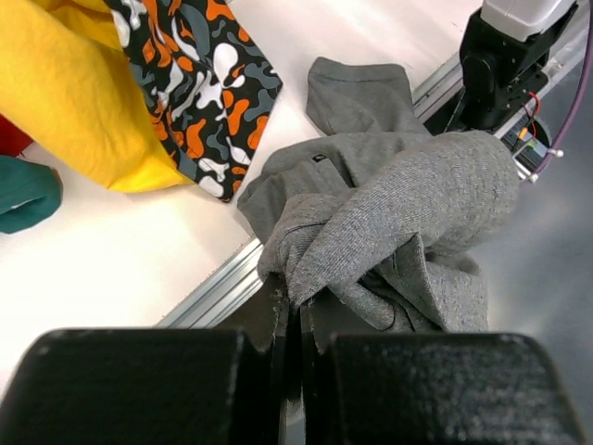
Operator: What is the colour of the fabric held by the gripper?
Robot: Grey
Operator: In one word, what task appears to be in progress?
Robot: Sorting
Operator: What distance is the spot at pixel <545, 273> from the camera at? [millimeters]
Robot: Maybe 405 mm.
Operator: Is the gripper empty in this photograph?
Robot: No, it is not.
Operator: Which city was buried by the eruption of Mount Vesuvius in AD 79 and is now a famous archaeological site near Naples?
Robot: The city was Pompeii.
Operator: How far is the metal rail near <208, 292> away from the spot at pixel <219, 380>? [millimeters]
Robot: Approximately 396 mm.
Operator: The spot at pixel <497, 289> to the spot at pixel <50, 45>, how far? [millimeters]
Robot: Close to 476 mm.
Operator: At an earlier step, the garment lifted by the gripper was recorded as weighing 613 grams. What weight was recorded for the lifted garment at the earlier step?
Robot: 613 grams
Operator: Is it the case that the spot at pixel <50, 45> lies farther from the camera than the metal rail near <208, 292>? Return a boolean.
Robot: false
